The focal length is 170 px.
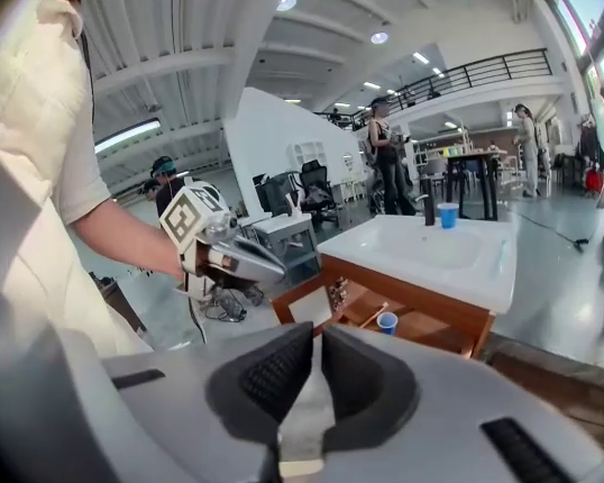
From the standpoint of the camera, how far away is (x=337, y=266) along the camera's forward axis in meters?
0.602

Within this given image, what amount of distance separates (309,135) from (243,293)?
157.41 inches

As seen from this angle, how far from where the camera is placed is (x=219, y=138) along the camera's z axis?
11.702 feet

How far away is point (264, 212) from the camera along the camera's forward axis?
2857 millimetres

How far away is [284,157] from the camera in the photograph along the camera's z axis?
12.101 ft

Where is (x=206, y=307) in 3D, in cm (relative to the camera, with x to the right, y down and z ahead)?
(-121.0, 81.4, 193.3)

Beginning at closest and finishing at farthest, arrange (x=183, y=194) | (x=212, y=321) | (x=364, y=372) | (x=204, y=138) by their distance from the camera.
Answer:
(x=364, y=372) → (x=183, y=194) → (x=212, y=321) → (x=204, y=138)

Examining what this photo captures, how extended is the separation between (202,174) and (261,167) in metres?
2.331

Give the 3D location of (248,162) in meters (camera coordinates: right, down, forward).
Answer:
(-1.090, -1.575, 3.180)

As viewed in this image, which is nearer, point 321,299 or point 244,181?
point 321,299

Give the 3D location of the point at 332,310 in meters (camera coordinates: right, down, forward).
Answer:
(0.133, 0.307, 0.711)

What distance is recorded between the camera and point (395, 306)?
66.9 cm

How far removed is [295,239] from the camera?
1.919 metres

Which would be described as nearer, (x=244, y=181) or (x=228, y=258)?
(x=228, y=258)

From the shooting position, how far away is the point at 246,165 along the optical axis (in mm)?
2954

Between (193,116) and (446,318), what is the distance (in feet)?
13.048

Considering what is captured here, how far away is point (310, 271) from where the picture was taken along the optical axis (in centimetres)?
169.6

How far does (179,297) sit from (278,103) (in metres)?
4.570

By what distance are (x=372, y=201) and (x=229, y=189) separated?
4.025 metres

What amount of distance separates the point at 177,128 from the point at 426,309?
4223mm

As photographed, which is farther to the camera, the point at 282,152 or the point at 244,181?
the point at 282,152

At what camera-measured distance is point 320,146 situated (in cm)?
414.0

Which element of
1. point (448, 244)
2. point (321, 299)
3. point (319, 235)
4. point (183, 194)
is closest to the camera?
point (183, 194)
